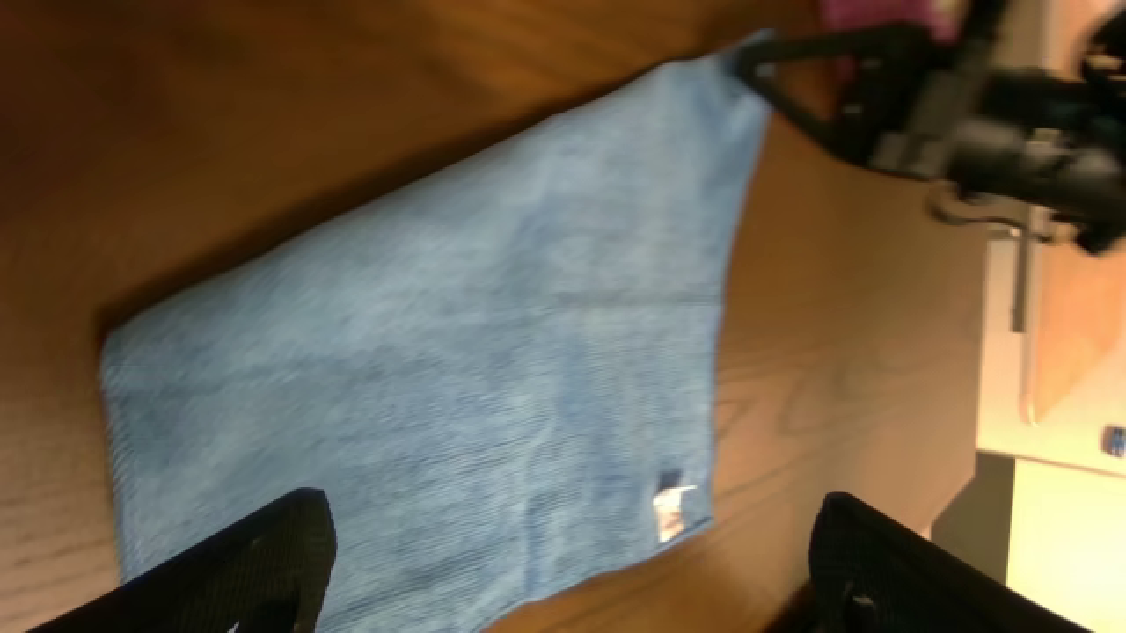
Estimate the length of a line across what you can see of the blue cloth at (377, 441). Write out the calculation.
True size ~ 31.2 cm
Endpoints: (122, 561), (723, 280)
Size in the image = sqrt((723 - 122)**2 + (561 - 280)**2) = 663 px
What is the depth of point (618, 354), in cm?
30.2
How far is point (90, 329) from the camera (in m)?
0.159
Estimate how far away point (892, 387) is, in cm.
57.9
